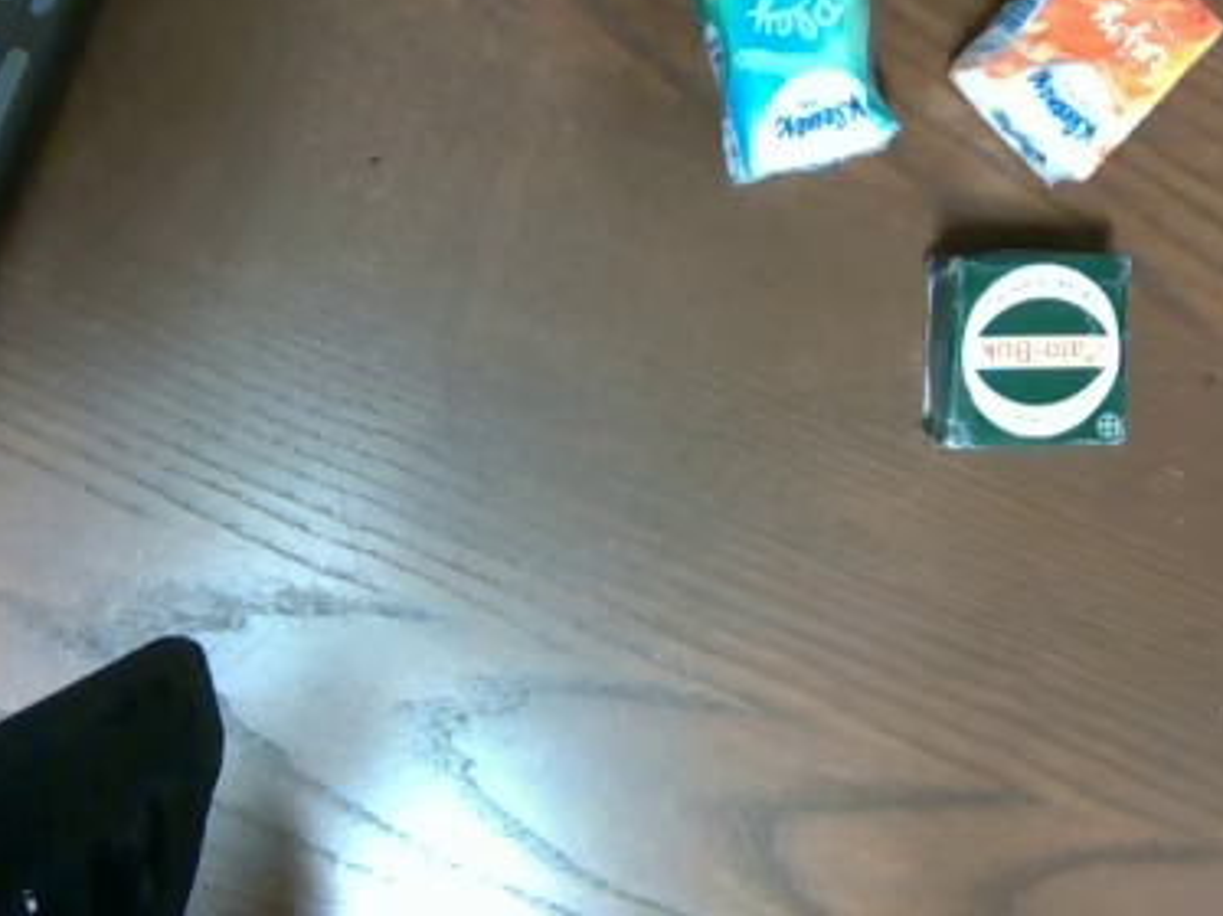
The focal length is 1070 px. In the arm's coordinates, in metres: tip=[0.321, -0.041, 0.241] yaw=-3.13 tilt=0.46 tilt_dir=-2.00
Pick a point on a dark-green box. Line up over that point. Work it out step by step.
Dark-green box: at (1028, 309)
Going straight down, the gripper lands at: (555, 400)
Error right in the picture ≈ 0.148 m
Error up in the picture ≈ 0.030 m
Picture right, in the arm's axes = (cos(yaw), sin(yaw)) = (cos(-3.13), sin(-3.13)) = (-1.000, -0.012)
Picture up, in the arm's axes = (-sin(yaw), cos(yaw)) = (0.012, -1.000)
Move = error right · picture right + error up · picture up = 0.148 · (-1.000, -0.012) + 0.030 · (0.012, -1.000) = (-0.148, -0.032) m
Target = tip + move = (0.321, -0.041) + (-0.148, -0.032) = (0.173, -0.073) m
Length of the move = √((-0.148)² + (-0.032)²) = 0.151 m
Lined up already (within 0.02 m)? 0.151 ≥ 0.02, so no
